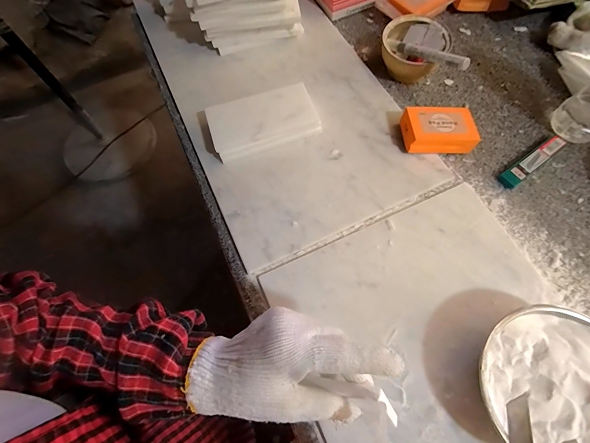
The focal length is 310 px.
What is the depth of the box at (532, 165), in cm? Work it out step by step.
Edges: (502, 184), (563, 139)
True size: about 10.4 cm
Apparent size = sqrt((563 - 502)^2 + (184 - 139)^2) = 76 px
Depth = focal length * true size / apparent size = 310 * 10.4 / 76 = 42.4 cm
